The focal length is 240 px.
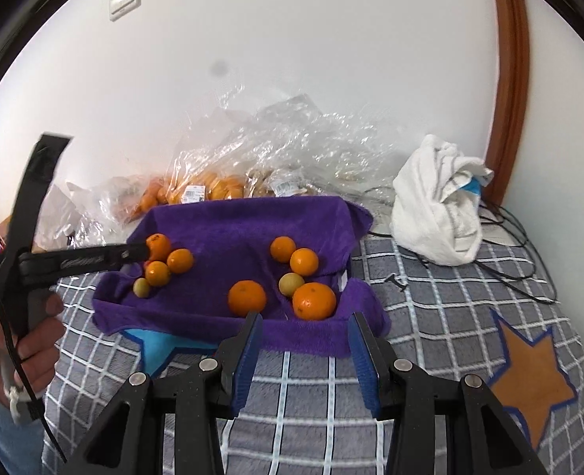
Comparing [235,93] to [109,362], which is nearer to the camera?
[109,362]

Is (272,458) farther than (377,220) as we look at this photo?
No

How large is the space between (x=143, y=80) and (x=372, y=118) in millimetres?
495

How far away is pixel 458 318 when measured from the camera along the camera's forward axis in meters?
0.211

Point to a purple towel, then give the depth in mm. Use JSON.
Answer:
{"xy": [241, 225], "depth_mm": 370}

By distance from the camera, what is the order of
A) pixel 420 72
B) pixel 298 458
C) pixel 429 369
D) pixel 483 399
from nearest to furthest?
pixel 483 399, pixel 298 458, pixel 429 369, pixel 420 72

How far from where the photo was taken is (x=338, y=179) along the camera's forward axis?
0.409m

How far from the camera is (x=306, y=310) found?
0.218 metres

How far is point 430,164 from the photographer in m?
0.287

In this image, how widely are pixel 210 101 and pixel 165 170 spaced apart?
19.9 cm

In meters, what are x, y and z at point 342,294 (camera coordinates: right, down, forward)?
(0.049, 0.056, 0.231)

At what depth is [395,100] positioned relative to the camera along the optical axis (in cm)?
39.0

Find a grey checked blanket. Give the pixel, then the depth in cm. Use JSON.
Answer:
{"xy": [439, 304], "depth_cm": 23.0}

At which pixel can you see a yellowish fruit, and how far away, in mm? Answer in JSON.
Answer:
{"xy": [292, 283], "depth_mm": 251}

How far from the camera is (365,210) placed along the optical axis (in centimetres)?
33.6

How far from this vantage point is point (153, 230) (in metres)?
0.369

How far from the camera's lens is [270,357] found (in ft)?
0.703

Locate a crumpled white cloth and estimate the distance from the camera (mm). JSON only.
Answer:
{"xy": [439, 213], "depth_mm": 250}

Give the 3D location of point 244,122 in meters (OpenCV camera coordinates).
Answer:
(-0.092, -0.221, 0.425)

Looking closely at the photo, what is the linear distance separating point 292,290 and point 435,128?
1.453ft

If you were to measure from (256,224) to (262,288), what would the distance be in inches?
4.84
